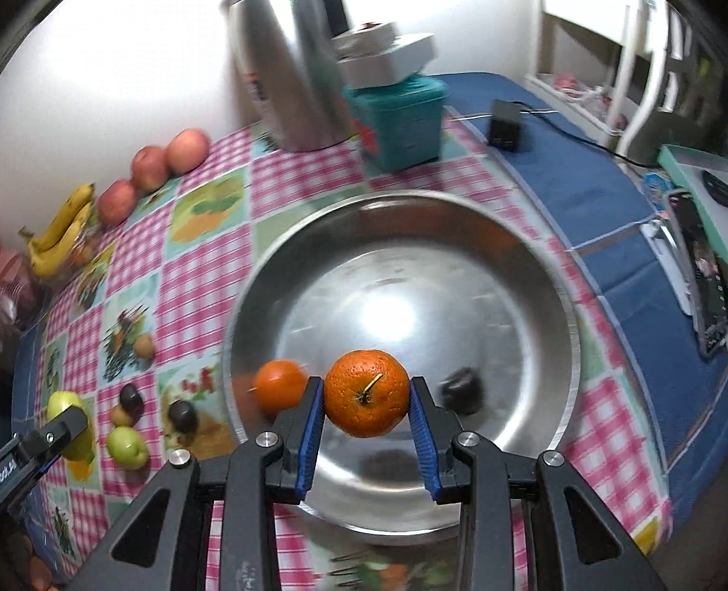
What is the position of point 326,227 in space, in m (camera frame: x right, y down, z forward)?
(-0.028, -0.052, 0.214)

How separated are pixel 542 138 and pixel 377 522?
0.411m

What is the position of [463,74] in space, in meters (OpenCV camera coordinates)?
(0.175, -0.397, 0.384)

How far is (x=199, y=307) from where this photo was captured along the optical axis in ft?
0.761

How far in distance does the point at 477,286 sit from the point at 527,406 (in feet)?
0.295

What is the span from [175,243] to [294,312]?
0.633ft

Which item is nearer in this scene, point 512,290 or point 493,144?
point 512,290

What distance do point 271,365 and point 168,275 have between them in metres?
0.193

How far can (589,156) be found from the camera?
0.825ft

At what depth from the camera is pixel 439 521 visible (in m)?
0.112

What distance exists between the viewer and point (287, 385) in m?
0.159

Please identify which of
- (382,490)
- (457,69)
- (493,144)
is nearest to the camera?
(382,490)

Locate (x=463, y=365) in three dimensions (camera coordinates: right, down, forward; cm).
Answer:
(6.4, 4.5, 17.5)

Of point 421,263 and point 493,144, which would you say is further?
point 493,144

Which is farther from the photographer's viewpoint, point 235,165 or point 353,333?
point 235,165

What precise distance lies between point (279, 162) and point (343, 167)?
0.087 metres

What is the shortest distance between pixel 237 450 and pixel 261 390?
0.320 feet

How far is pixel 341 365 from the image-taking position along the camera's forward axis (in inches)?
4.30

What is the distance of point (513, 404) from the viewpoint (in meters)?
0.155

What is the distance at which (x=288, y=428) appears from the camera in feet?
0.266

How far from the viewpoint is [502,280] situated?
190 mm

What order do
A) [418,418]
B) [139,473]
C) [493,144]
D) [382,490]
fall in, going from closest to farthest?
[418,418], [382,490], [139,473], [493,144]

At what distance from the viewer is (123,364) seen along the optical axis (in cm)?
22.1
